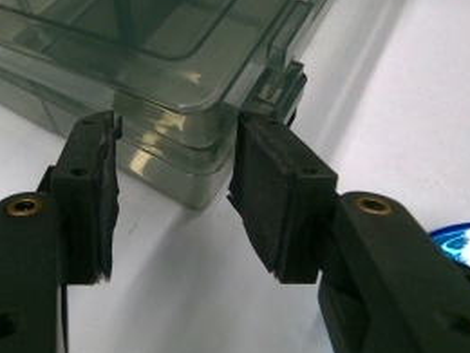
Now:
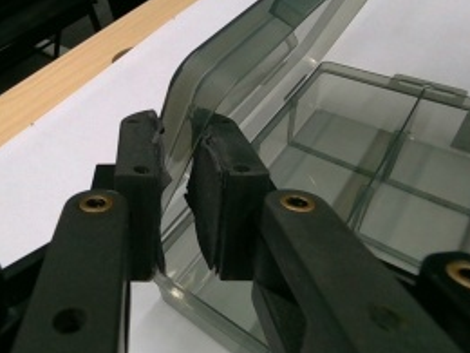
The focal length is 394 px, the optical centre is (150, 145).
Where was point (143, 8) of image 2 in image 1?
out of view
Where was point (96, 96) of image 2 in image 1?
out of view
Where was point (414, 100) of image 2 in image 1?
out of view
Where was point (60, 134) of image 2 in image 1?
out of view
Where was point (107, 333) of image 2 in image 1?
on the gripper
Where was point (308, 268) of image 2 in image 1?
on the gripper
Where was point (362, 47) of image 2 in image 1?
out of view
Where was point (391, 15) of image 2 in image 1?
out of view
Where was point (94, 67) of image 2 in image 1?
out of view
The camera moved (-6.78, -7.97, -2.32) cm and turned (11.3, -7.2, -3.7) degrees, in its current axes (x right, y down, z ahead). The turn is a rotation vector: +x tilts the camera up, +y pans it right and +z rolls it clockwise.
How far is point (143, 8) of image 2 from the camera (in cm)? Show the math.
Same point in image 1: out of view, so can't triangulate
Estimated depth ≈ 52.8 cm
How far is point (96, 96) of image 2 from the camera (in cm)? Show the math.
Same point in image 1: out of view, so can't triangulate
Estimated depth ≈ 35.9 cm
